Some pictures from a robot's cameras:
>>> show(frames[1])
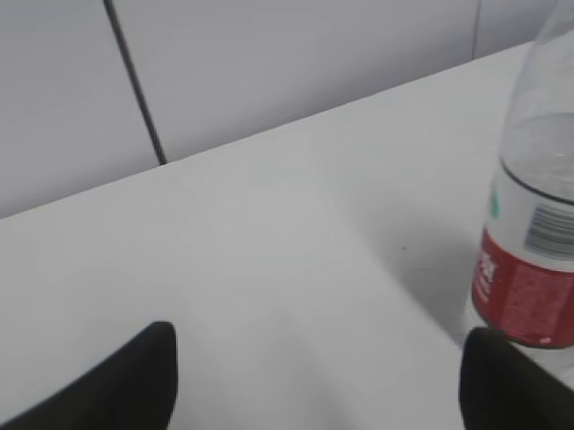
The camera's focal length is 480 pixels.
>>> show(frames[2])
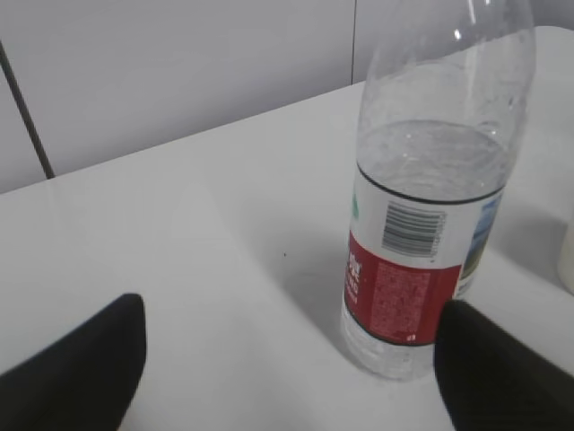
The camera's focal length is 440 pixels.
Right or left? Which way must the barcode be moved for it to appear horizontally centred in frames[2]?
left

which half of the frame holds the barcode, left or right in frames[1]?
right

